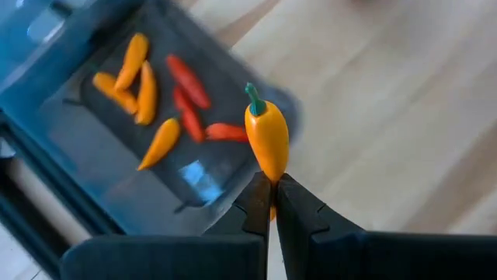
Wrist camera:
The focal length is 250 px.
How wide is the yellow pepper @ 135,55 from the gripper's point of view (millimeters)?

18 mm

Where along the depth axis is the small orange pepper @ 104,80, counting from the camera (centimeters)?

23.3 cm

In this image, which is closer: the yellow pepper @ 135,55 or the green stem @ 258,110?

the green stem

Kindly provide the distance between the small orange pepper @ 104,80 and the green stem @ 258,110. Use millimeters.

199 mm

